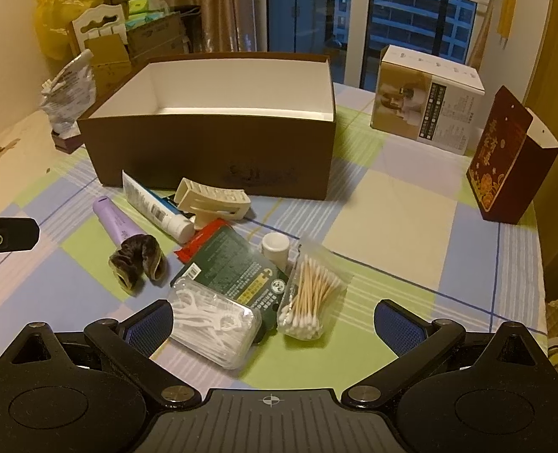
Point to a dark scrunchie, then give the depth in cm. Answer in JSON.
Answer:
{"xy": [138, 261], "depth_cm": 31.5}

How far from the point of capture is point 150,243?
0.32 meters

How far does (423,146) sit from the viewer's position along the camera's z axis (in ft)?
1.68

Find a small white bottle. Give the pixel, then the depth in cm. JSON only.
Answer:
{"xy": [276, 246], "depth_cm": 30.2}

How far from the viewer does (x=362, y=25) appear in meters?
1.39

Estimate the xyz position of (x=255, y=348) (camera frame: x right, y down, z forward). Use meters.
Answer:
(-0.022, 0.112, 0.279)

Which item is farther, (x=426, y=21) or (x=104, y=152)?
(x=426, y=21)

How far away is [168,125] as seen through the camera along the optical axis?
351mm

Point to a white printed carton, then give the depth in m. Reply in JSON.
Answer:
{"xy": [427, 102], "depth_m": 0.461}

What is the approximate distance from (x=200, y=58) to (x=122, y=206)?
1.010 ft

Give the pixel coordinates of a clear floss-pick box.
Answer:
(212, 325)

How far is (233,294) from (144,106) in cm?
43.4

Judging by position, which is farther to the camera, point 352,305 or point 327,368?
point 352,305

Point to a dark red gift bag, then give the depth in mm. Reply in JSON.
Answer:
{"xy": [510, 157], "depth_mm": 320}

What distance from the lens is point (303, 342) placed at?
28.4 centimetres

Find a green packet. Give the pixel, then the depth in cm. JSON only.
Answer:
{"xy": [229, 268], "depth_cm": 30.8}

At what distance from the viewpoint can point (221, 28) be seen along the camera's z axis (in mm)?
1456

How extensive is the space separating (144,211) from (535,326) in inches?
20.06

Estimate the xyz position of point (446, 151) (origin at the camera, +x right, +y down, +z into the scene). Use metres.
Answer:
(0.302, -0.135, 0.507)

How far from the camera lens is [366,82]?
183.4 centimetres

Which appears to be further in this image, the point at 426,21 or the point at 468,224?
the point at 426,21

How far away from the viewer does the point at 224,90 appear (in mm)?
557

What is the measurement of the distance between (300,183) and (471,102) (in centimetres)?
32.5
